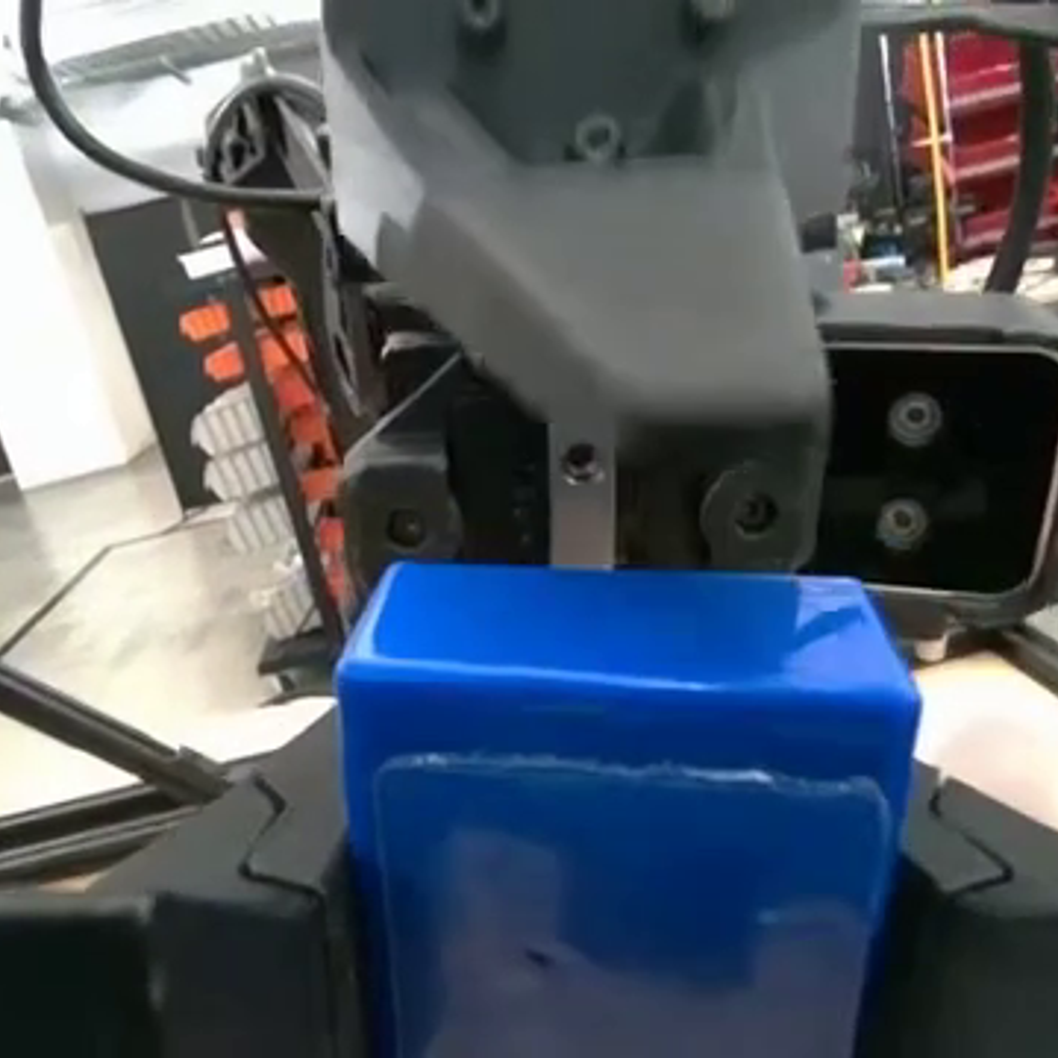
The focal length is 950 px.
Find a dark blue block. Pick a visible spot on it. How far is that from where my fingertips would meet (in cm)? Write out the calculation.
Where the fingertips would meet: at (556, 694), depth ≈ 10.9 cm
Dark blue block: at (627, 733), depth ≈ 6.2 cm
Forward = object depth − fingertip depth = 6.2 − 10.9 = -4.7 cm
Right of the fingertips ≈ 0.0 cm
Down from the fingertips ≈ -0.5 cm
Total distance = √(forward² + right² + down²) = √((-4.7)² + 0.0² + (-0.5)²) = 4.7 cm
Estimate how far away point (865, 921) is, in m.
0.06
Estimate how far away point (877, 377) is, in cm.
15.0
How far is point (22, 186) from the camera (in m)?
5.22
